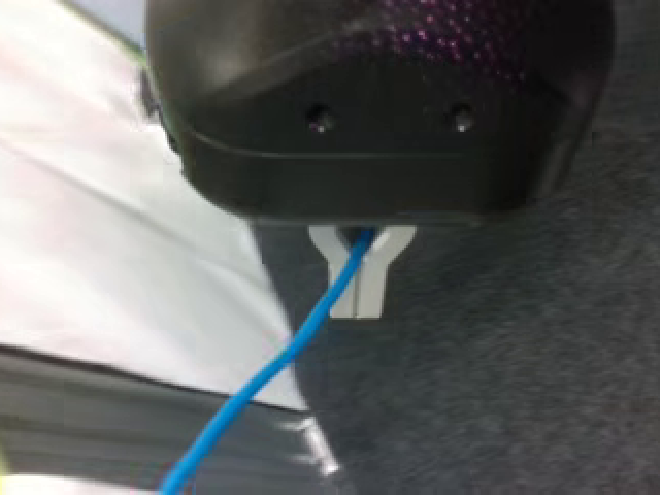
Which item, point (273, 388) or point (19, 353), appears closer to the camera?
point (19, 353)

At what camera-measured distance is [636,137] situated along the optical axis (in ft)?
1.456

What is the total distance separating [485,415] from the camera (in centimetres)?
45.6

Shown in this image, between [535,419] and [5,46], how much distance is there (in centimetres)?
57.4

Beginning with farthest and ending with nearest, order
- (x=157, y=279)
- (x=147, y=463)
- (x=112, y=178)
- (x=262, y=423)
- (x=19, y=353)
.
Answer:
(x=112, y=178), (x=157, y=279), (x=262, y=423), (x=147, y=463), (x=19, y=353)

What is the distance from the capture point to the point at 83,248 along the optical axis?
0.442 meters

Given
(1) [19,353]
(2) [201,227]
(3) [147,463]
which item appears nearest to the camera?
(1) [19,353]

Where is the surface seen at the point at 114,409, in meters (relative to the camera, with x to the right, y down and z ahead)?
(-0.125, 0.094, 0.358)

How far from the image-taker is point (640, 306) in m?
0.417

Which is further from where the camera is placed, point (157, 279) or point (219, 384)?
point (157, 279)

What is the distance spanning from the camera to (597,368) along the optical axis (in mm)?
424

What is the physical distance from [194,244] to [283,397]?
0.178 m

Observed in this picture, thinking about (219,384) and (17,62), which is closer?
(219,384)

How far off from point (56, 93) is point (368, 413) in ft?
1.418

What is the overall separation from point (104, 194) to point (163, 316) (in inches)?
5.29

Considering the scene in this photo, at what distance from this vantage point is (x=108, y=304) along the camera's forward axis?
1.368 ft

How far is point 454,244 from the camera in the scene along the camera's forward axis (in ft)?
1.673

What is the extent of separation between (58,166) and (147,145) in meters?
0.214

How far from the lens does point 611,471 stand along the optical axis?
0.411 meters

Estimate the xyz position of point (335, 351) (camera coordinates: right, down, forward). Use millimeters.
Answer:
(4, 91, 544)

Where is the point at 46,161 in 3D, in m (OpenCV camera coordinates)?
(-0.224, -0.068, 0.492)

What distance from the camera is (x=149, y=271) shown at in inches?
19.38

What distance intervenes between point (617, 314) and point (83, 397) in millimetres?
340
